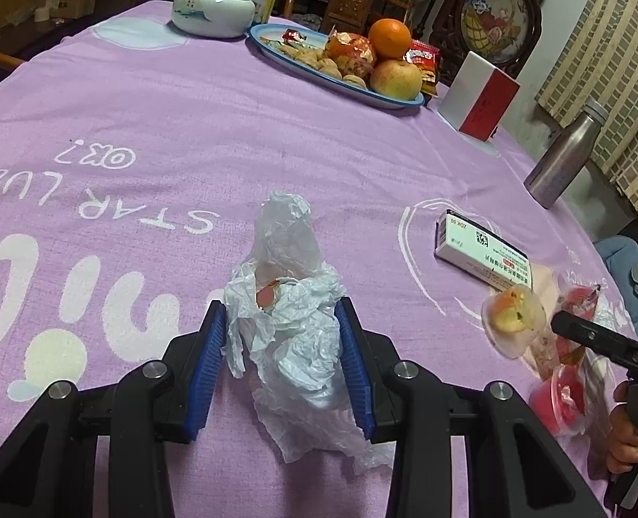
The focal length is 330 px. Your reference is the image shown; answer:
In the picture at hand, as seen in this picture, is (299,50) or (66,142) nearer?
(66,142)

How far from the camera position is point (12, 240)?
11.6 cm

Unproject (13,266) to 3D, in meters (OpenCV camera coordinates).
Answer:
(-0.152, 0.009, 0.110)

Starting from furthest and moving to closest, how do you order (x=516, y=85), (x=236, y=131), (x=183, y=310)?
(x=516, y=85)
(x=236, y=131)
(x=183, y=310)

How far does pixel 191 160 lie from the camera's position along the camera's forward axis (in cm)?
20.8

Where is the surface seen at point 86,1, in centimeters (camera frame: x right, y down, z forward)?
(-134.7, -151.5, 108.5)

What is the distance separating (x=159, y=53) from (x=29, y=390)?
0.384 m

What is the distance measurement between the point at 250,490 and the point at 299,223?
0.359ft

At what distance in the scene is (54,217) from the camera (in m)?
0.136

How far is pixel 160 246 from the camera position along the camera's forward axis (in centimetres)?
15.8

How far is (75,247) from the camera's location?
0.134 m

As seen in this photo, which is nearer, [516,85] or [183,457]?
[183,457]

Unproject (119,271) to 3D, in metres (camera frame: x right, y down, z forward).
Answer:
(-0.098, 0.008, 0.139)

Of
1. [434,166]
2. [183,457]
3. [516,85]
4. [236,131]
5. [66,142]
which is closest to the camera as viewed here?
[183,457]

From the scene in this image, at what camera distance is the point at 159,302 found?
0.459ft

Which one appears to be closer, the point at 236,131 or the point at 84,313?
the point at 84,313

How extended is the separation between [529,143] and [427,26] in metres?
1.181

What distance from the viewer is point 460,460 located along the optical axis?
144 millimetres

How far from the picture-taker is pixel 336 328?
104 mm

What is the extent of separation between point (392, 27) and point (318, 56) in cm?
12.8

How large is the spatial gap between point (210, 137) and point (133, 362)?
0.181m

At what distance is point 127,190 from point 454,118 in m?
0.551

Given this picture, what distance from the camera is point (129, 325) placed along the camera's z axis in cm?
12.7
